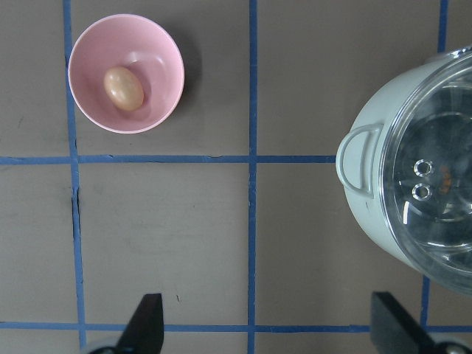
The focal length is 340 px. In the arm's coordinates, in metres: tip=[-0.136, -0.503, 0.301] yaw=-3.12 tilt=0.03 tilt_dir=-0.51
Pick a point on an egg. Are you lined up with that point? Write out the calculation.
Egg: pixel (123, 88)
Spot straight below the gripper: (252, 200)
Gap right in the image ≈ -0.155 m
Gap up in the image ≈ 0.143 m
Image right, in the arm's axes = (cos(yaw), sin(yaw)) = (cos(-3.12), sin(-3.12)) = (-1.000, -0.022)
Image up, in the arm's axes = (-sin(yaw), cos(yaw)) = (0.022, -1.000)
Move = gap right × image right + gap up × image up = -0.155 × (-1.000, -0.022) + 0.143 × (0.022, -1.000) = (0.158, -0.140) m
Goal = tip + move = (-0.136, -0.503) + (0.158, -0.140) = (0.022, -0.643) m
Distance to move = √(0.158² + (-0.140)²) = 0.211 m
Lined up (within 0.02 m)? 0.211 ≥ 0.02, so no
